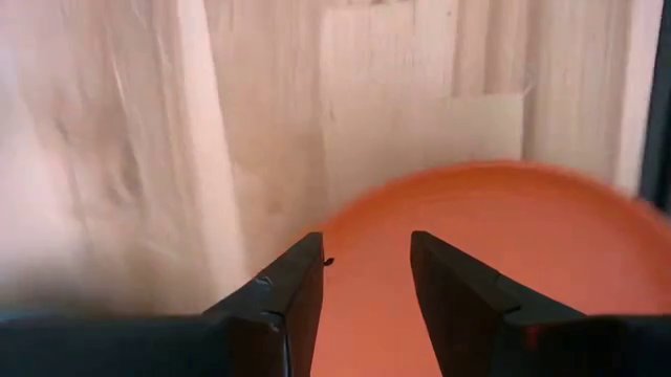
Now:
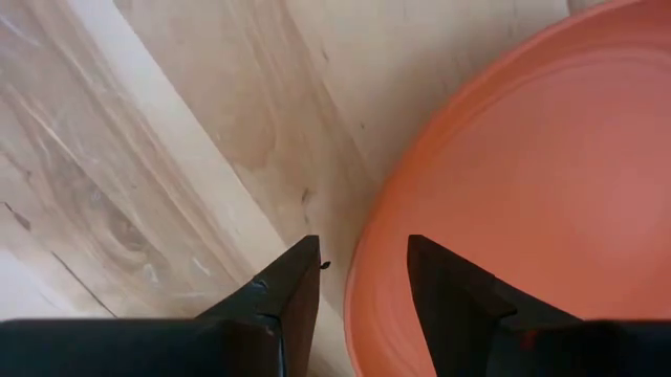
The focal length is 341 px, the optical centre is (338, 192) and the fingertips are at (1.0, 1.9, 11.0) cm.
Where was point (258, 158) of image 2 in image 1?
[252, 165]
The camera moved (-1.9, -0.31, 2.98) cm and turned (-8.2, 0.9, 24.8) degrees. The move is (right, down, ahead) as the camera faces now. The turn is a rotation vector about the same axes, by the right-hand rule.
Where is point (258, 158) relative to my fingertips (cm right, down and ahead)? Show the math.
Match in image 1: (252, 165)
Lens distortion: small
Without the rotation = (252, 165) rotated by (8.2, -0.9, -24.8) degrees = (231, 157)
Parallax in x = 231 − 258 = -27 px
Pixels from centre = 231 − 338 = -107 px
Depth = (focal length × move right − pixels from centre × move ahead) ÷ parallax = (341 × (-1.9) − (-107) × 2.98) ÷ (-27) = (-647.9 − (-318.86)) ÷ (-27) = -329.04 ÷ (-27) = 12.2 cm
Right of the camera = (x − centre x) × depth ÷ focal length = (258 − 338) × 12.2 ÷ 341 = -2.9 cm
Down from the camera = (y − centre y) × depth ÷ focal length = (158 − 192) × 12.2 ÷ 341 = -1.2 cm
From the fingertips = (right, down, depth) − fingertips = (-2.9, -1.2, 12.2) − (1.0, 1.9, 11.0) = (-3.9, -3.1, 1.2) cm
Between the fingers? no
